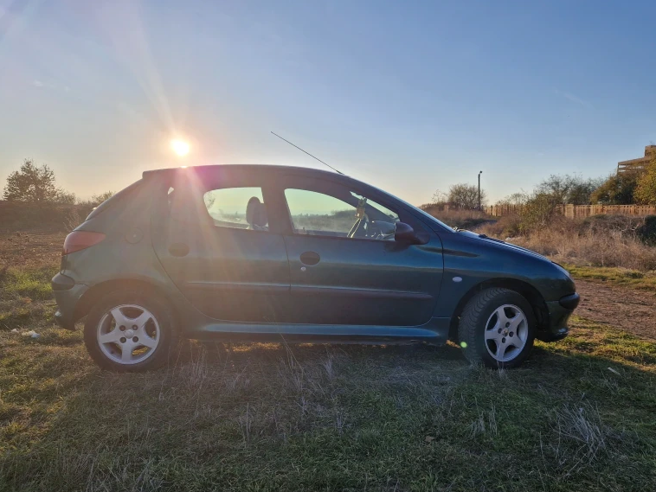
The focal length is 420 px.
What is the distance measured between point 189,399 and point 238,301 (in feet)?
2.79

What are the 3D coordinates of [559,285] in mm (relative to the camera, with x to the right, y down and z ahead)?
(1984, 341, 3612)

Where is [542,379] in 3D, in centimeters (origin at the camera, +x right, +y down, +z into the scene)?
(170, 106, 333)

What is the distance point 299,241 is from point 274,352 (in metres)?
1.21

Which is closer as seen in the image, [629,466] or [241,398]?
[629,466]

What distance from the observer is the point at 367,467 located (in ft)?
7.03

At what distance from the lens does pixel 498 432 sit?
2.46 metres

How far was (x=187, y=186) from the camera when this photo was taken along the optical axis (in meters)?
3.57

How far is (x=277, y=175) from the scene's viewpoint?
3.65 m

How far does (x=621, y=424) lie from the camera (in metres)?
2.59

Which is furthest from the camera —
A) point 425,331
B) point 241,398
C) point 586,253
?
point 586,253

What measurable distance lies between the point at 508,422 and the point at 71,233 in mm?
3638

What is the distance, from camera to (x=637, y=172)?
106ft

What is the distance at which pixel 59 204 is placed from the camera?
104 feet

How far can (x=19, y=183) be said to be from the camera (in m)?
36.0

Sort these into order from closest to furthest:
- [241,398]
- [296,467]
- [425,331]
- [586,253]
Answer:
[296,467] < [241,398] < [425,331] < [586,253]

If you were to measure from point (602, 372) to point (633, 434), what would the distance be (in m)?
1.10

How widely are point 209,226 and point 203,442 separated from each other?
172 centimetres

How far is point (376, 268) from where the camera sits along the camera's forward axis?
345cm

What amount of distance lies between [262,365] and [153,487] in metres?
1.65

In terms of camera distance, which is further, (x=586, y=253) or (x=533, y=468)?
(x=586, y=253)

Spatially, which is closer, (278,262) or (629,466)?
(629,466)

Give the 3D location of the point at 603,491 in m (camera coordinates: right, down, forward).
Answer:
(1.30, 1.16, 1.99)
